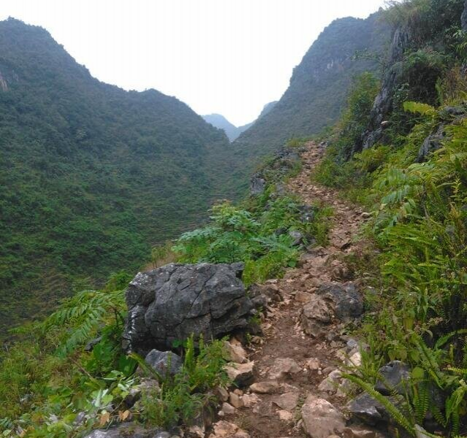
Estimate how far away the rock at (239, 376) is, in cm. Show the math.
Endpoints: (224, 370), (255, 370)
Physical size ≈ 23.1 cm
Apparent size = 255 - 224 = 31 px
Focal length ≈ 340 px
Depth = focal length × physical size / apparent size = 340 × 23.1 / 31 = 253.4 cm
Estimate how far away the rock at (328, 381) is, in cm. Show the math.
Endpoints: (340, 371), (320, 391)
Physical size ≈ 19.9 cm
Apparent size = √((340 - 320)² + (391 - 371)²) = 28 px
Depth = focal length × physical size / apparent size = 340 × 19.9 / 28 = 241.6 cm
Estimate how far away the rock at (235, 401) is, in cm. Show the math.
Endpoints: (229, 393), (243, 406)
Physical size ≈ 13.7 cm
Apparent size = √((243 - 229)² + (406 - 393)²) = 19 px
Depth = focal length × physical size / apparent size = 340 × 13.7 / 19 = 245.2 cm
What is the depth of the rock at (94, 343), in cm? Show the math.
Endpoints: (99, 336), (85, 351)
Physical size ≈ 25.5 cm
Apparent size = √((99 - 85)² + (351 - 336)²) = 21 px
Depth = focal length × physical size / apparent size = 340 × 25.5 / 21 = 412.9 cm
